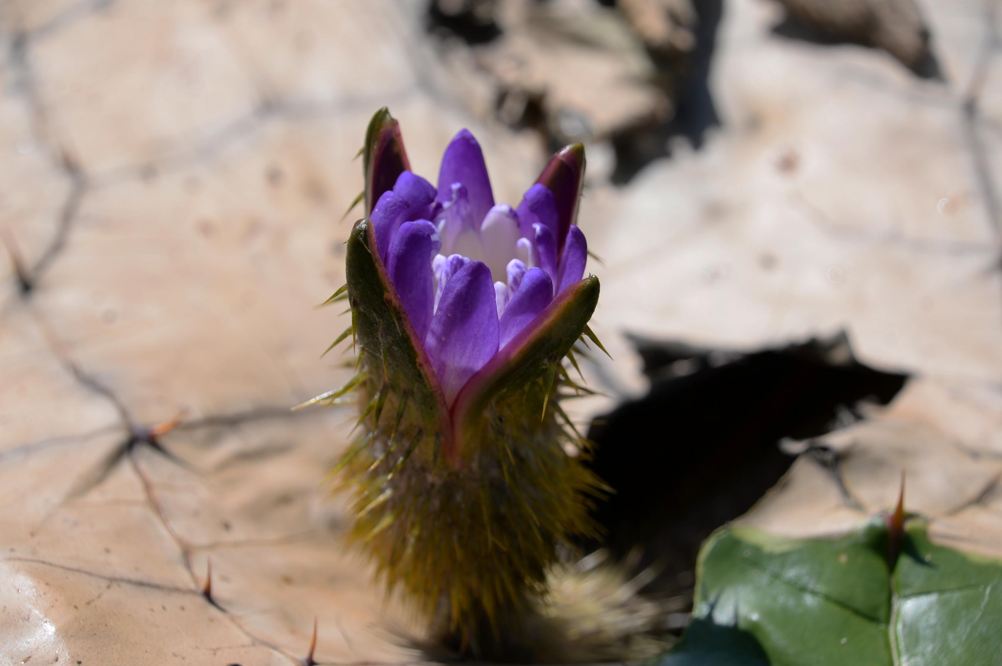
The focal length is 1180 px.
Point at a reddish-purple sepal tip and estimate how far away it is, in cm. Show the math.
Pixel: (565, 185)
Opposite edges: (558, 253), (568, 145)
Apparent span = sqrt((568 - 558)^2 + (253 - 145)^2) = 108 px
Physical span: about 1.6 cm
Distance = focal length * physical span / apparent span = 1180 * 1.6 / 108 = 17.5 cm
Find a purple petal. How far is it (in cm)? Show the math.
Pixel: (463, 328)
Opposite edges: (447, 402), (478, 261)
Apparent span = sqrt((478 - 447)^2 + (402 - 261)^2) = 144 px
Physical span: about 1.9 cm
Distance = focal length * physical span / apparent span = 1180 * 1.9 / 144 = 15.6 cm
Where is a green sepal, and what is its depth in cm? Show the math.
Pixel: (389, 330)
Opposite edges: (353, 227), (435, 430)
Apparent span = sqrt((435 - 353)^2 + (430 - 227)^2) = 219 px
Physical span: about 2.9 cm
Distance = focal length * physical span / apparent span = 1180 * 2.9 / 219 = 15.6 cm
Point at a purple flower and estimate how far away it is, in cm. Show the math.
Pixel: (475, 253)
Opposite edges: (447, 402), (479, 145)
Apparent span = sqrt((479 - 447)^2 + (402 - 145)^2) = 259 px
Physical span: about 3.6 cm
Distance = focal length * physical span / apparent span = 1180 * 3.6 / 259 = 16.4 cm
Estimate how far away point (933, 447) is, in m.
0.212
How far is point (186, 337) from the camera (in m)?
0.232
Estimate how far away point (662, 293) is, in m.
0.266
